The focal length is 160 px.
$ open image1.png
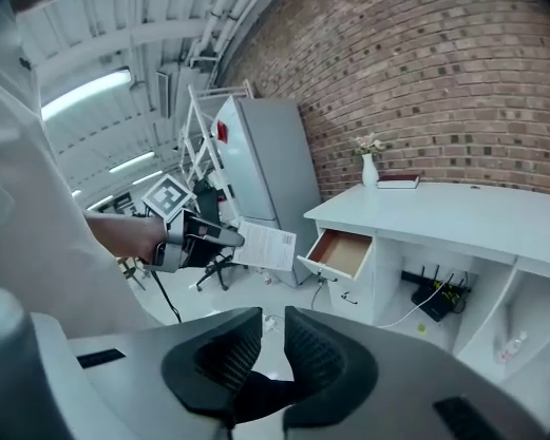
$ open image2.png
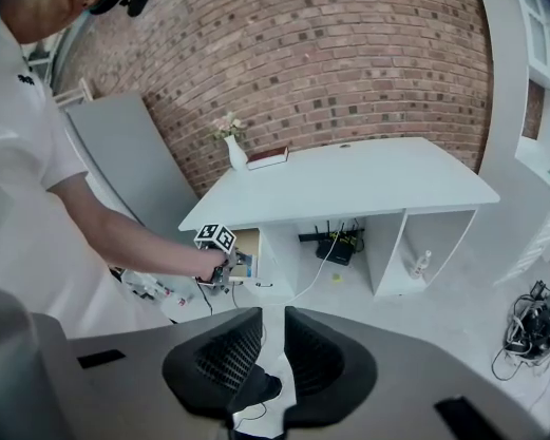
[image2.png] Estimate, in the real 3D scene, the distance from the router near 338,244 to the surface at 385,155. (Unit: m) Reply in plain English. approx 0.807 m
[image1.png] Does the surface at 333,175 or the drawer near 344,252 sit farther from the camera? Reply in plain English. The surface at 333,175 is deeper.
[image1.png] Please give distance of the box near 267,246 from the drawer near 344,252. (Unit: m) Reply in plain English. 0.701 m or so.
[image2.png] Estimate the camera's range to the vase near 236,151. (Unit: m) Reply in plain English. Close to 0.949 m.
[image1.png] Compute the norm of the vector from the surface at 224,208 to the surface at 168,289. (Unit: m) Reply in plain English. 1.662 m
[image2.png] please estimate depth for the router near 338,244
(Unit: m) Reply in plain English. Roughly 1.286 m from the viewpoint.
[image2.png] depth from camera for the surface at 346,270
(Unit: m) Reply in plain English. The camera is 1.142 m from the surface at 346,270.
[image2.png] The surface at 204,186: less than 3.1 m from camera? Yes
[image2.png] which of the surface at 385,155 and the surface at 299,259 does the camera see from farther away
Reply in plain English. My answer is the surface at 299,259.
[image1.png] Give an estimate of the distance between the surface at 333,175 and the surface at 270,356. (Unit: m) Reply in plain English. Close to 1.544 m.
